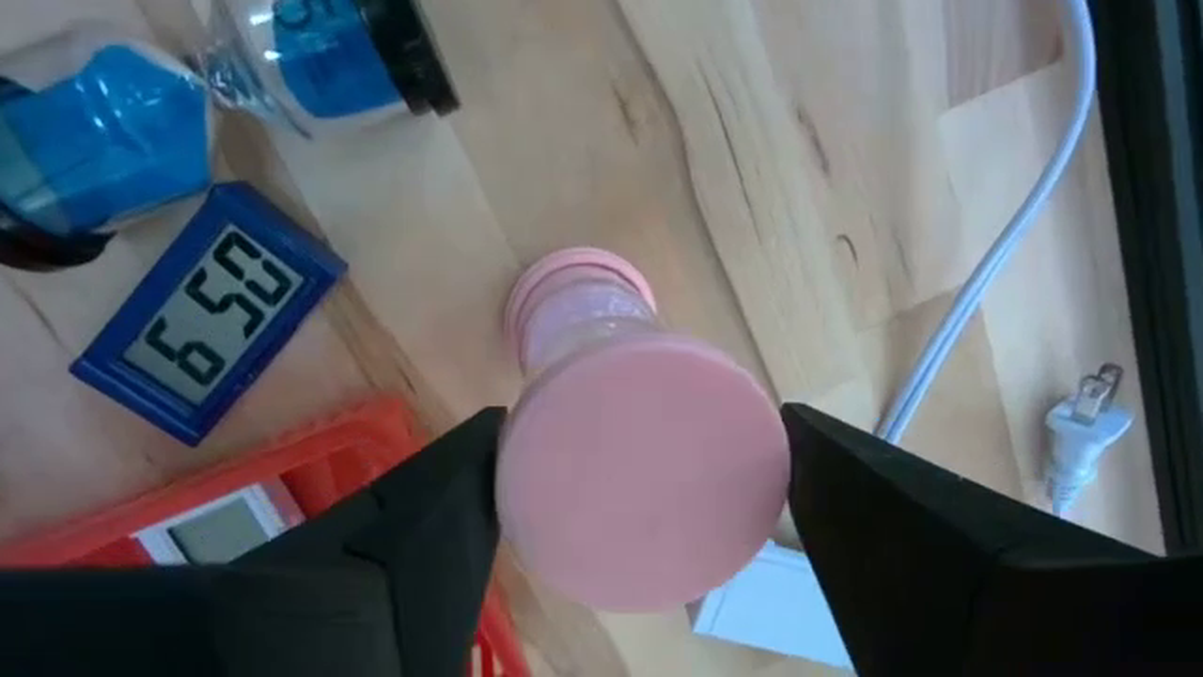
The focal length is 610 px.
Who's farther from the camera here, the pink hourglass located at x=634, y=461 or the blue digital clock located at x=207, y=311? blue digital clock
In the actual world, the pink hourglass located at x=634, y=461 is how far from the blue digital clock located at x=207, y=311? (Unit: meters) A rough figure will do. 0.13
